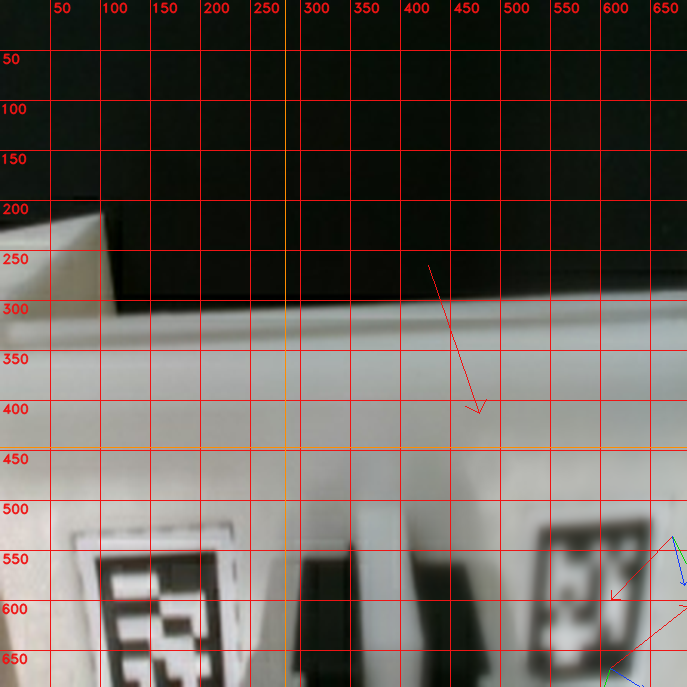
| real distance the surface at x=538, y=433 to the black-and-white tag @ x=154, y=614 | 9.3 centimeters |
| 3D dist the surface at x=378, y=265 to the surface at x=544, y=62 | 5.5 centimeters |
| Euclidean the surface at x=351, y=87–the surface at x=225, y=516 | 6.9 centimeters |
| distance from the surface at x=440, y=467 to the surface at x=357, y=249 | 4.3 centimeters |
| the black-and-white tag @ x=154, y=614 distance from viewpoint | 11.6 centimeters |
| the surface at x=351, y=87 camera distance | 12.8 centimeters |
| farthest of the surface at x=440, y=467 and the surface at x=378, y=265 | the surface at x=378, y=265 |
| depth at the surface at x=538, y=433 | 11.0 centimeters |
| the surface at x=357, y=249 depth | 13.5 centimeters |
